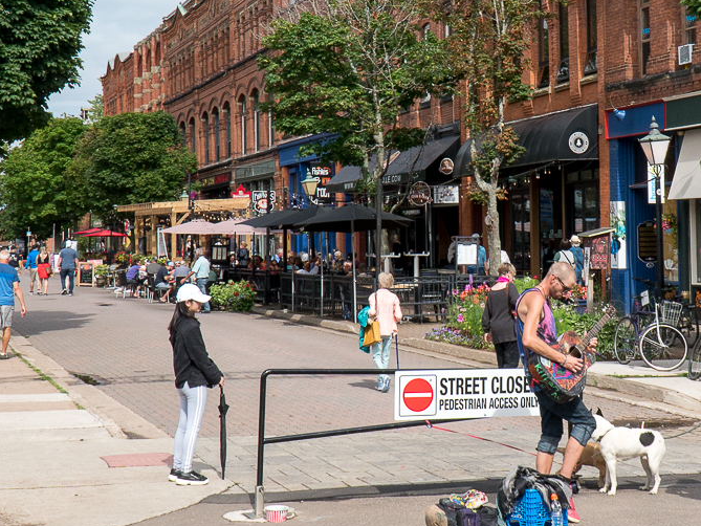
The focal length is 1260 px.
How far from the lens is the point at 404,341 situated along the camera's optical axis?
76.1 ft

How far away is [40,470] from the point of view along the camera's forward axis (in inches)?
449

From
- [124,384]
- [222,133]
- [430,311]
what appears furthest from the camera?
[222,133]

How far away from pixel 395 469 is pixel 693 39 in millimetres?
16697

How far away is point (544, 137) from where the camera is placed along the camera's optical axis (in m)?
29.5

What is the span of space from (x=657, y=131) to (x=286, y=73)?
43.5 feet

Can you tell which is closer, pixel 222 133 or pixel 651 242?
pixel 651 242

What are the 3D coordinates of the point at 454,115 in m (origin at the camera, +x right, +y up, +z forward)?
(3.02, 4.29, 36.50)

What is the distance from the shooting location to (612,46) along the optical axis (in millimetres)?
27943

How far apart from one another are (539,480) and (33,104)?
1848 cm

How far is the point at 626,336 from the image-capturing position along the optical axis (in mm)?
19280

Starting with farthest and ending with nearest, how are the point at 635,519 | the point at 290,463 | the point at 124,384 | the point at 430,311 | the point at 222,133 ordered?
the point at 222,133 > the point at 430,311 > the point at 124,384 > the point at 290,463 > the point at 635,519

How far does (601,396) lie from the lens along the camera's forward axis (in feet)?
54.1

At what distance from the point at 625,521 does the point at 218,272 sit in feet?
111

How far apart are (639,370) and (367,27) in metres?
15.7

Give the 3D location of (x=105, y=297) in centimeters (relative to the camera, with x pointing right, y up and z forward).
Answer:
(-889, -121, 4716)

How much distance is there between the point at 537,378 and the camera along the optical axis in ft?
29.4

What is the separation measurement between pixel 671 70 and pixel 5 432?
1684cm

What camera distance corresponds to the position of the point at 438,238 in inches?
1533

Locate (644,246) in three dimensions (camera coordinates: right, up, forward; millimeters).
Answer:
(6666, 356, 28169)

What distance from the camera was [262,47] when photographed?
182 feet

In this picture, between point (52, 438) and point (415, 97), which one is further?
point (415, 97)

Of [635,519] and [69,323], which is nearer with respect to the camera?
[635,519]
